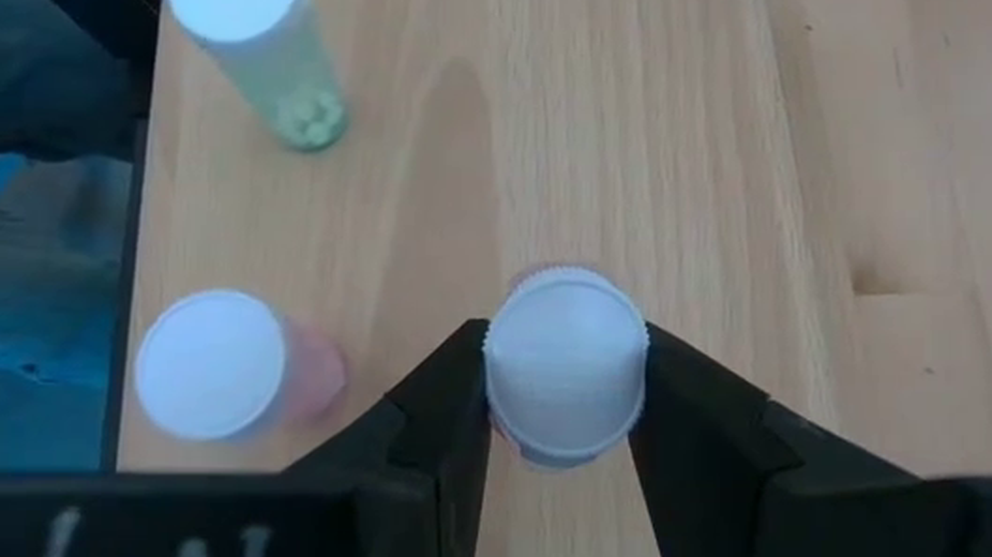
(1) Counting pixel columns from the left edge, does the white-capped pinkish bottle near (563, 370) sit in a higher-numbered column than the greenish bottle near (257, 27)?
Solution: yes
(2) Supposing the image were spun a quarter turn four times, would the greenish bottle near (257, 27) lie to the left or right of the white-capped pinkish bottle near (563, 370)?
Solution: left
